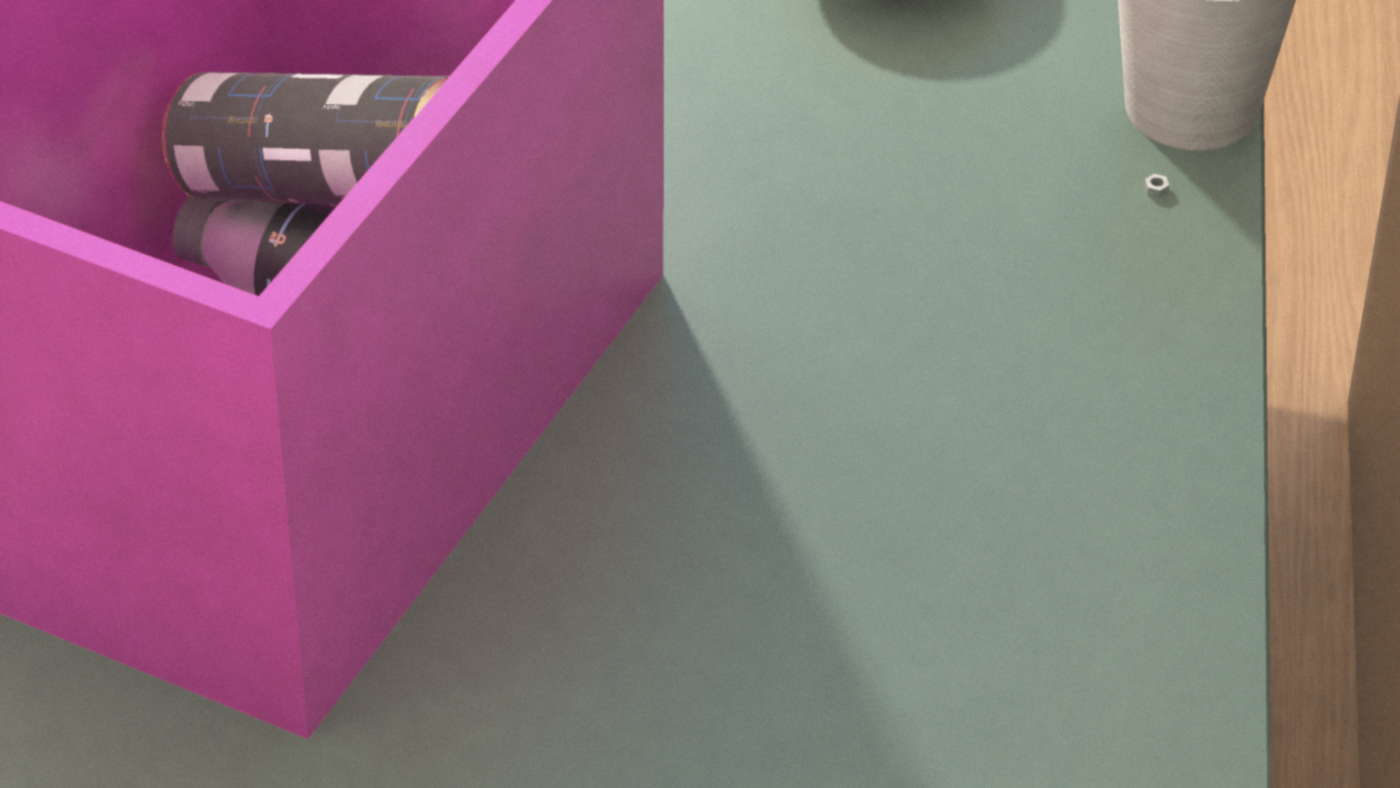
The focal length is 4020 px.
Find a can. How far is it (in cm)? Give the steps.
Pixel: (285, 132)
Opposite edges: (303, 203), (306, 74)
Span in pixels = √((306 − 303)² + (203 − 74)²) = 129 px
Physical span ≈ 5.3 cm
Depth = focal length × physical span ÷ span in pixels = 4020 × 5.3 ÷ 129 = 165.2 cm
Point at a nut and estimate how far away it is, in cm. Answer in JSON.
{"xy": [1155, 182], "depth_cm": 179.8}
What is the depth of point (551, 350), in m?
1.663
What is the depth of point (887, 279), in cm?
175.4
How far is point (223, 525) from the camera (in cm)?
149.9
